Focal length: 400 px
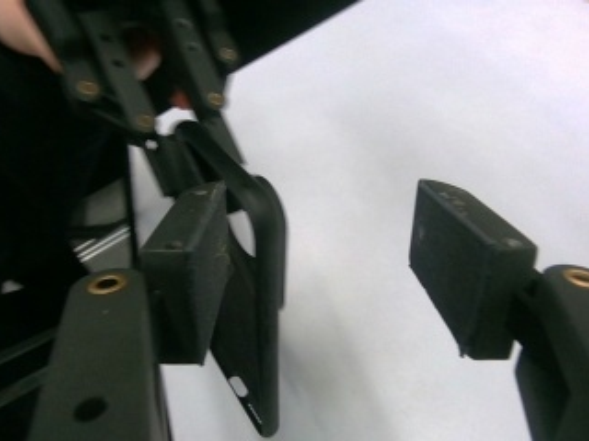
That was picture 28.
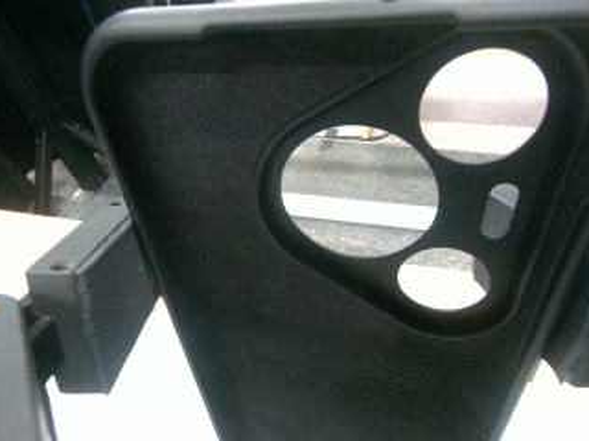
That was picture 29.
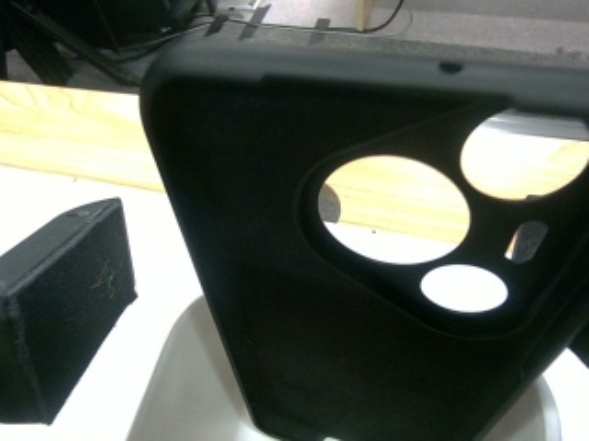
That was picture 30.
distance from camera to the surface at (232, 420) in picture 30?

163 millimetres.

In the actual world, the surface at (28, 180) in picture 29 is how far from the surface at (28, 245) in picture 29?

1127 millimetres.

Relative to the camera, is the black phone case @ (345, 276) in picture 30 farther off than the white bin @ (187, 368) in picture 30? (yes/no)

No.

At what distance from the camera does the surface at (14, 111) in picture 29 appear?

1267 millimetres.

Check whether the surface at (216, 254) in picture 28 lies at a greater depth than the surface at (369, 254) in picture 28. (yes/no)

No.

